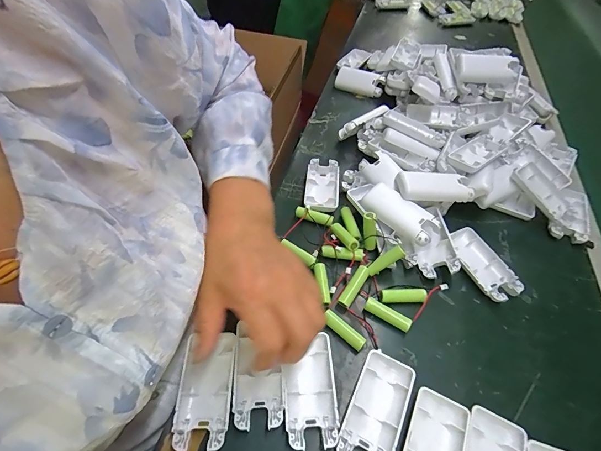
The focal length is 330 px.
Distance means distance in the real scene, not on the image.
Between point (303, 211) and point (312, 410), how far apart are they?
227 millimetres

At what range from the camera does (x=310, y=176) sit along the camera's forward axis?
1.548 feet

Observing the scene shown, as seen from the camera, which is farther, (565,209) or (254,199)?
(565,209)

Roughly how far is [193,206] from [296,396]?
0.20m

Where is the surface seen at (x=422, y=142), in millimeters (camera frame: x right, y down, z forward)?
(176, -119, 468)

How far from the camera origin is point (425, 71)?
0.55 meters

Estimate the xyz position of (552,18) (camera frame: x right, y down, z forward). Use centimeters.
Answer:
(75.0, -61.5, 96.7)

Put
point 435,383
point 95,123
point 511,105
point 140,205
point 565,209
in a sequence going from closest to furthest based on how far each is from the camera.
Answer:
1. point 95,123
2. point 140,205
3. point 435,383
4. point 565,209
5. point 511,105

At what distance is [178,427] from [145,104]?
255mm

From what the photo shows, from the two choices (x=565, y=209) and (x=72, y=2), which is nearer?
(x=72, y=2)

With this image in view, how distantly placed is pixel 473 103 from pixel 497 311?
34.2cm

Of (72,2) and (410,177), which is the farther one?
(410,177)

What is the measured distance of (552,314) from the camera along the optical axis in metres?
0.36

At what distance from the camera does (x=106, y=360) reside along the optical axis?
0.20 m

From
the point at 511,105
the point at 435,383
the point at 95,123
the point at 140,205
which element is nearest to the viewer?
the point at 95,123

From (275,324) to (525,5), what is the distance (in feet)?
3.94

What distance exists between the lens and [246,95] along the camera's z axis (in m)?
0.34

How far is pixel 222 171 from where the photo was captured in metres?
0.31

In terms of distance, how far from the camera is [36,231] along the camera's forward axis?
175 mm

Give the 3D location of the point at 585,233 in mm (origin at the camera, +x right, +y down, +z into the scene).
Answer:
(369, 10, 420)

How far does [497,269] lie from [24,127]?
44.5cm

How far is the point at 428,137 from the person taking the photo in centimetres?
47.4

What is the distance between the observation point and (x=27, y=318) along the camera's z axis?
171 mm
